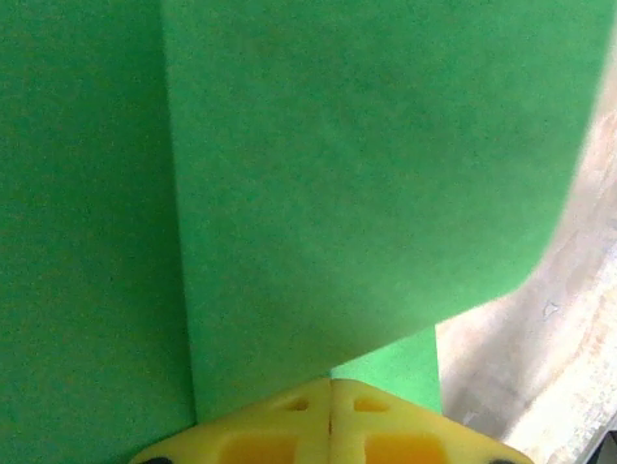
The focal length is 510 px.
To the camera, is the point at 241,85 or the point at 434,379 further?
the point at 434,379

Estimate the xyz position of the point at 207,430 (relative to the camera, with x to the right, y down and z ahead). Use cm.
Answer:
(-1.4, 2.8, 7.3)

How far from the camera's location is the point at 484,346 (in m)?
0.15

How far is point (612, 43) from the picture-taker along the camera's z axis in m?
0.14

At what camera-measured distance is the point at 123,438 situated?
0.216ft

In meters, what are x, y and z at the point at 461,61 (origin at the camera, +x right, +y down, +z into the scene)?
(0.026, -0.029, 0.085)

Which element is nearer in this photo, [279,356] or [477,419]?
[279,356]

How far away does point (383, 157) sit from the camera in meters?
0.08

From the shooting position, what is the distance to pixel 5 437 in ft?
0.18

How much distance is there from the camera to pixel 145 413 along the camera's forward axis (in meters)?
0.07

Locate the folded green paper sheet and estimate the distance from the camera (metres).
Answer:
[346,136], 0.073 metres

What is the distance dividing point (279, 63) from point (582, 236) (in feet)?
0.53

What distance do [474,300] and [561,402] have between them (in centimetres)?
17.0

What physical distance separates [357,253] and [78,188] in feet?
0.15

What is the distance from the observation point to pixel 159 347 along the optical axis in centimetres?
6.4

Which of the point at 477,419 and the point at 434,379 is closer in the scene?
the point at 434,379

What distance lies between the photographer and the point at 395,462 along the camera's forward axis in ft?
0.24

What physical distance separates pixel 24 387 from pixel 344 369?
0.06 m
